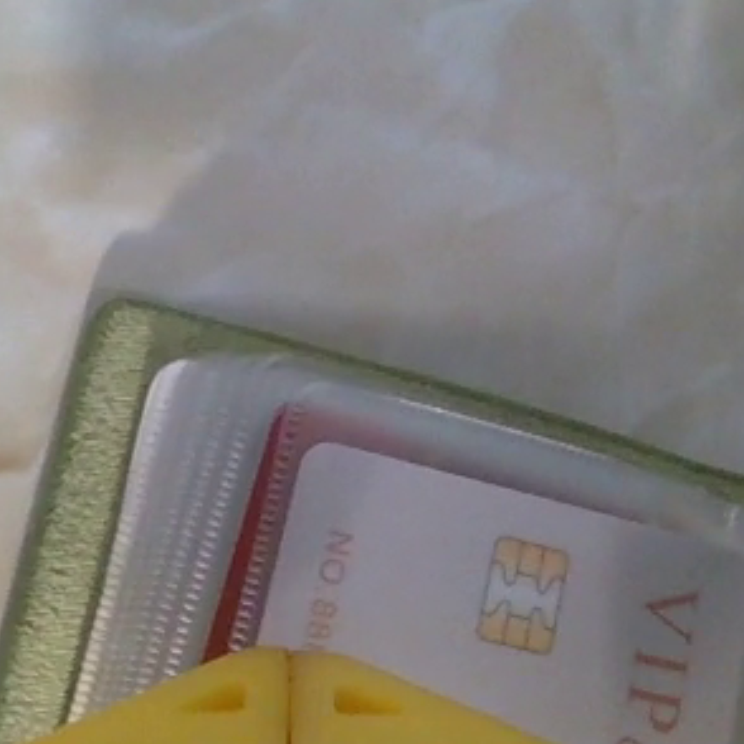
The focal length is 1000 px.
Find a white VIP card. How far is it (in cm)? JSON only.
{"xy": [593, 628], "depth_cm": 10.7}
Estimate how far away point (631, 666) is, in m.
0.11
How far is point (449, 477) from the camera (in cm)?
10.7
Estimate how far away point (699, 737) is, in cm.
10.8
